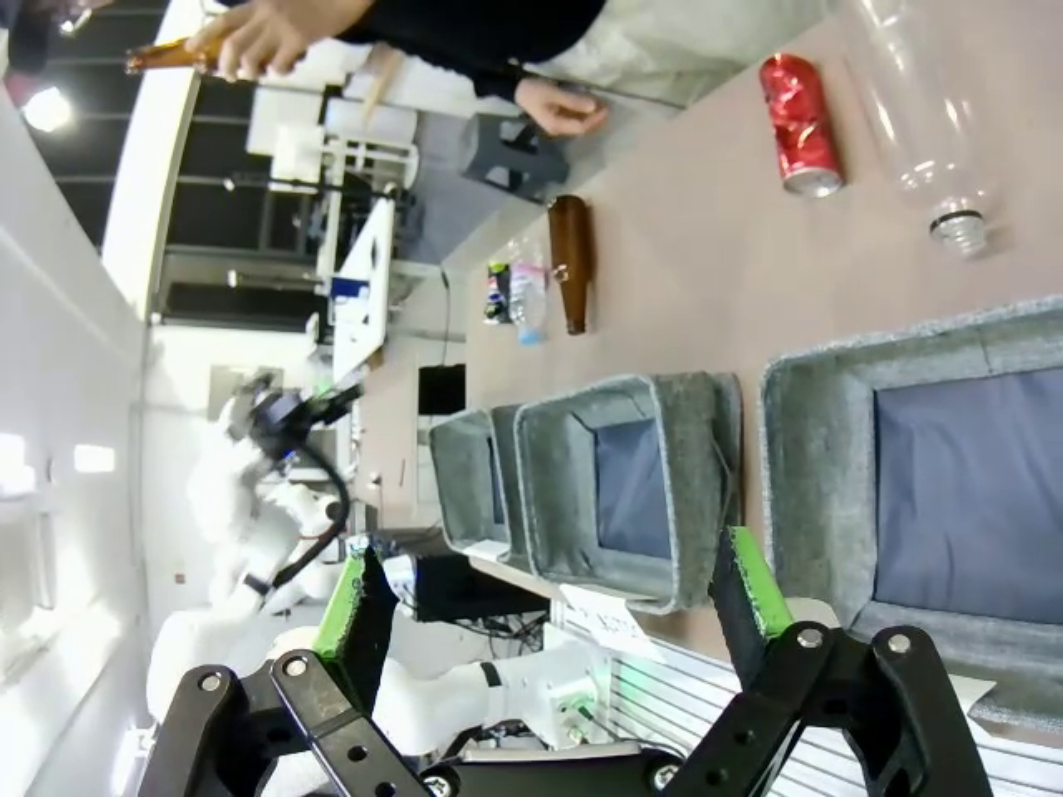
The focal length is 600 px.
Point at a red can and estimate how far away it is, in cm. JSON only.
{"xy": [809, 166], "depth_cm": 42.1}
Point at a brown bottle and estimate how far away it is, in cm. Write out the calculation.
Location: (570, 215)
Endpoints: (554, 266), (594, 262)
Apparent size = √((594 − 554)² + (266 − 262)²) = 40 px
Physical size ≈ 5.3 cm
Depth = focal length × physical size ÷ apparent size = 600 × 5.3 ÷ 40 = 79.5 cm
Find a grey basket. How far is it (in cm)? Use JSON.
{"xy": [695, 407], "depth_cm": 52.3}
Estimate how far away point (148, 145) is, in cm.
485.6
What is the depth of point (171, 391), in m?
5.072
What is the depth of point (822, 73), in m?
0.438
